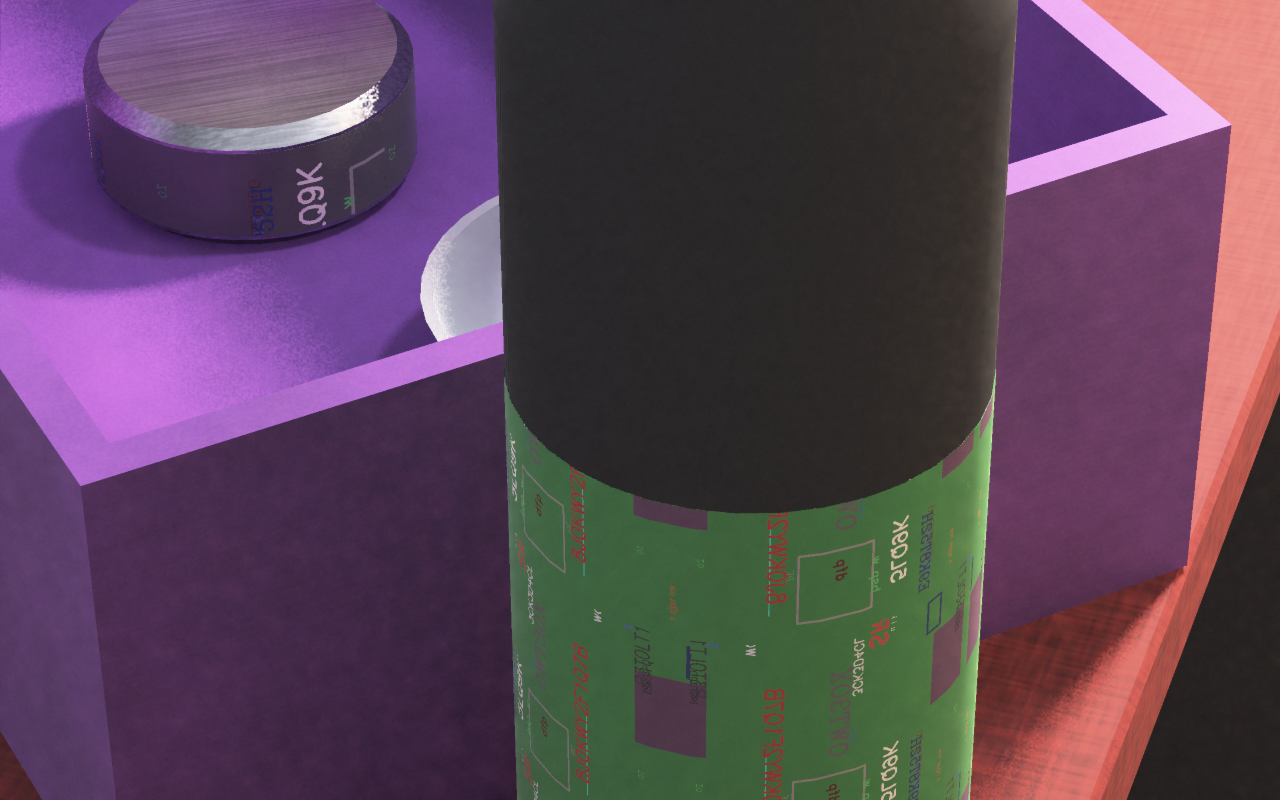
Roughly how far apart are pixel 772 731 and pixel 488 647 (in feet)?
0.400

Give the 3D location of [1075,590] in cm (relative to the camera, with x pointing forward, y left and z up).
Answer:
(89.3, -9.8, -4.3)

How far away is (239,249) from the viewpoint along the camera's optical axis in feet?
3.300

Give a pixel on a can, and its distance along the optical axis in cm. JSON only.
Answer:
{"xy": [251, 114], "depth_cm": 99.2}

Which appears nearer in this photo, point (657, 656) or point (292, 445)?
point (657, 656)

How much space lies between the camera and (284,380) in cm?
96.1

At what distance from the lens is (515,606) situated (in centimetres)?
73.0

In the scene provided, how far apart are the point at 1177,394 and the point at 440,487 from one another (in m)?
0.184

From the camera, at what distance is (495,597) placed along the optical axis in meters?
0.805

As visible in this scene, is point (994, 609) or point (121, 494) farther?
point (994, 609)

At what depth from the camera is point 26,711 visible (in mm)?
834

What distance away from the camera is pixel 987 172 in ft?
2.165

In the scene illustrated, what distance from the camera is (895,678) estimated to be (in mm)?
707

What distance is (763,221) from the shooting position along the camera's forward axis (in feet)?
2.093

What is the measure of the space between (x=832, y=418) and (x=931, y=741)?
8.8 centimetres

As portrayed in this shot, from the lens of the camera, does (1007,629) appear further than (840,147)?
Yes

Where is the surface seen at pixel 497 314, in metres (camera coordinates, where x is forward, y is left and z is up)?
(0.966, 0.035, 0.021)

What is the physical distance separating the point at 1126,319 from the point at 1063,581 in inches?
2.74
